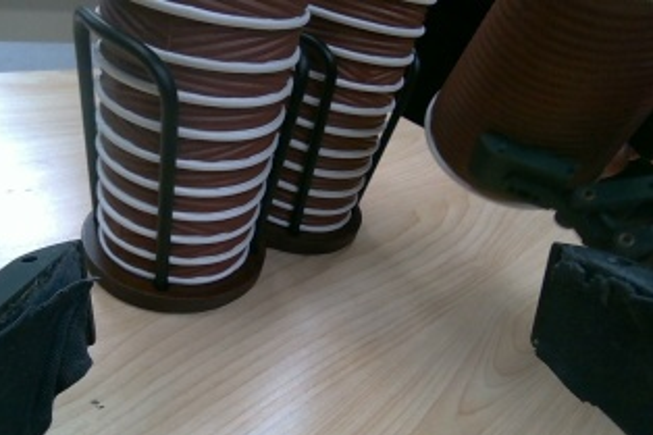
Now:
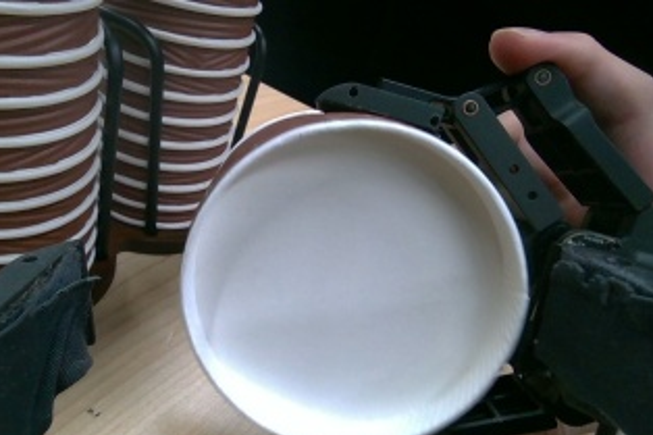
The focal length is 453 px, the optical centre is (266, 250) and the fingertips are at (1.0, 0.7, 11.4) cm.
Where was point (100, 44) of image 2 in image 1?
[298, 58]
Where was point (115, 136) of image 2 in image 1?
[288, 140]
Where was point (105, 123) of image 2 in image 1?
[281, 129]
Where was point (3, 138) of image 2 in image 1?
[217, 132]
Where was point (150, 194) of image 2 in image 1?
[299, 197]
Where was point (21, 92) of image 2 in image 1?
[241, 93]
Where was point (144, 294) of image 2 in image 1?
[289, 288]
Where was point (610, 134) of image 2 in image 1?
out of view
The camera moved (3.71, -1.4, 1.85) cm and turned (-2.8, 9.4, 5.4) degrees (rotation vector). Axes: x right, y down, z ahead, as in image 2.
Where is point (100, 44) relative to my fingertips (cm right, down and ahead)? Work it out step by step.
Same point in image 1: (298, 58)
Lens distortion: small
Corrected for the turn = (298, 58) rotated by (2.8, -9.4, -5.4) degrees = (204, 32)
Shift in x = 204 - 100 = 104 px
Pixels from centre = 204 - 266 = -62 px
Depth = (focal length * move right - pixels from centre * move ahead) / shift = (453 * 3.71 - (-62) * 1.85) / 104 = (1680.63 - (-114.7)) / 104 = 1795.33 / 104 = 17.3 cm
Right of the camera = (x - centre x) * depth / focal length = (100 - 266) * 17.3 / 453 = -6.3 cm
Down from the camera = (y - centre y) * depth / focal length = (44 - 250) * 17.3 / 453 = -7.9 cm
Offset = (right, down, depth) - fingertips = (-6.3, -7.9, 17.3) - (1.0, 0.7, 11.4) = (-7.3, -8.6, 5.9) cm
Would the fingertips close on that exact spot? no
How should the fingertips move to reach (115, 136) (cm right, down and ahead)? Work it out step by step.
Same point in image 1: (288, 140)
Lens distortion: small
Corrected for the turn = (288, 140) rotated by (2.8, -9.4, -5.4) degrees = (202, 117)
Shift in x = 202 - 115 = 87 px
Pixels from centre = 202 - 266 = -64 px
Depth = (focal length * move right - pixels from centre * move ahead) / shift = (453 * 3.71 - (-64) * 1.85) / 87 = (1680.63 - (-118.4)) / 87 = 1799.03 / 87 = 20.7 cm
Right of the camera = (x - centre x) * depth / focal length = (115 - 266) * 20.7 / 453 = -6.9 cm
Down from the camera = (y - centre y) * depth / focal length = (136 - 250) * 20.7 / 453 = -5.2 cm
Offset = (right, down, depth) - fingertips = (-6.9, -5.2, 20.7) - (1.0, 0.7, 11.4) = (-7.9, -5.9, 9.3) cm
Would the fingertips close on that exact spot? no
